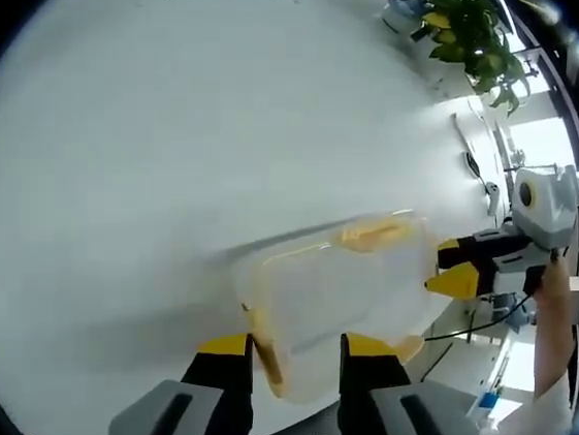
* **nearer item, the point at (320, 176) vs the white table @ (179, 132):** the white table @ (179, 132)
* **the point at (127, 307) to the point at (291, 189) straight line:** 6.8 inches
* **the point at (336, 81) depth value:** 9.3 inches
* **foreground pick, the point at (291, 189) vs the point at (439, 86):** the point at (291, 189)
